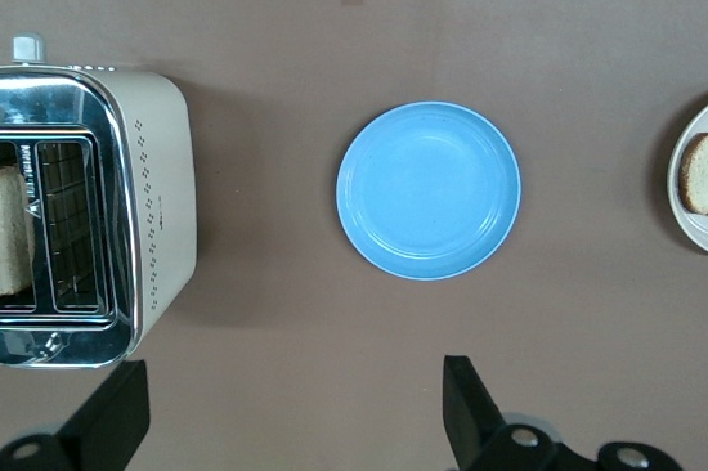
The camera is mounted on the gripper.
Does the plate at <428, 191> measure less than 3 inches from side to side? Yes or no?
No.
